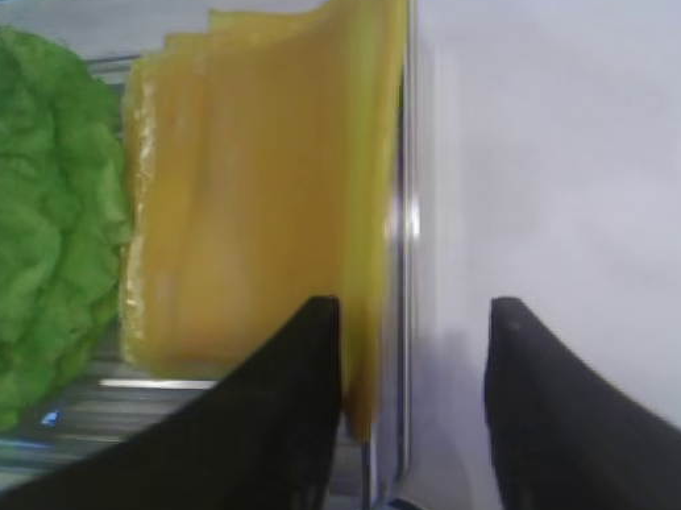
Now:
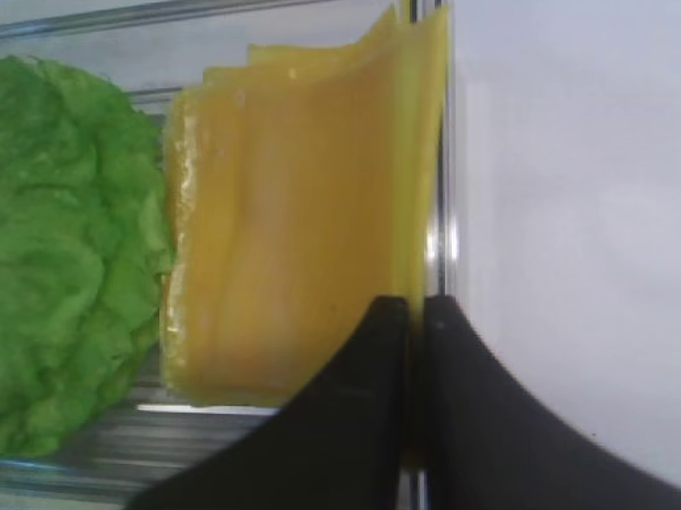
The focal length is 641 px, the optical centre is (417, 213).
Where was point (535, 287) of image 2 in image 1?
[503, 260]
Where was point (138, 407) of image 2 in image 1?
[100, 382]
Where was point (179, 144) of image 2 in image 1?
[138, 113]
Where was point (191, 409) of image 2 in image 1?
[151, 383]
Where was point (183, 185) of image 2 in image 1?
[142, 154]
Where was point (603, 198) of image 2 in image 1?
[573, 169]
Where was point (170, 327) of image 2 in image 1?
[129, 300]
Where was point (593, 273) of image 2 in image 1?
[561, 245]
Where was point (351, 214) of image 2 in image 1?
[309, 182]
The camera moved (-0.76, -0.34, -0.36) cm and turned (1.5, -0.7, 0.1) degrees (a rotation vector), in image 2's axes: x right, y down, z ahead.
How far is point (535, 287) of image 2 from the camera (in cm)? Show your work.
Same point in image 1: (503, 260)
Lens distortion: small
Without the rotation = (503, 260) rotated by (-1.5, 0.7, -0.1) degrees = (511, 277)
Disparity in x = 511 − 535 = -24 px
Pixels from centre = 511 − 417 = 94 px
Depth = (focal length × move right − pixels from centre × move ahead) / disparity = (641 × (-0.76) − 94 × (-0.36)) / (-24) = (-487.16 − (-33.84)) / (-24) = -453.32 / (-24) = 18.9 cm
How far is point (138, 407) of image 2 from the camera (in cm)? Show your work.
Same point in image 1: (100, 382)
Lens distortion: small
Without the rotation = (100, 382) rotated by (-1.5, 0.7, -0.1) degrees = (108, 400)
Disparity in x = 108 − 138 = -30 px
Pixels from centre = 108 − 417 = -309 px
Depth = (focal length × move right − pixels from centre × move ahead) / disparity = (641 × (-0.76) − (-309) × (-0.36)) / (-30) = (-487.16 − 111.24) / (-30) = -598.4 / (-30) = 19.9 cm
